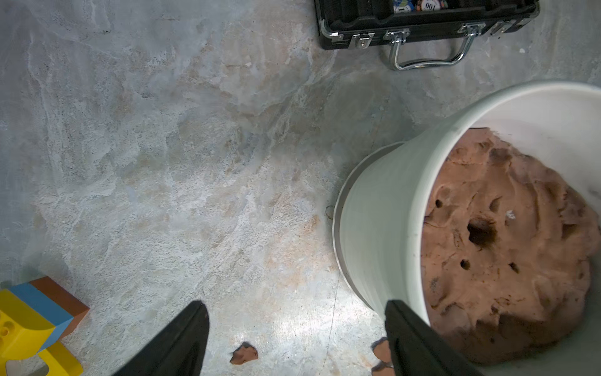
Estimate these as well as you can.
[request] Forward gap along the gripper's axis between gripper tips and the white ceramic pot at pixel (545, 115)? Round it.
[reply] 10 centimeters
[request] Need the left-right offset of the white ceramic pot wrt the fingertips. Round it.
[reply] right 19 centimeters
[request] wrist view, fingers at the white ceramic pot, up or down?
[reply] up
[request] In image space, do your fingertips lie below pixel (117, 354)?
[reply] no
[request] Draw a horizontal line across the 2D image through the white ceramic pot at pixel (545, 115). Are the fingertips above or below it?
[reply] below
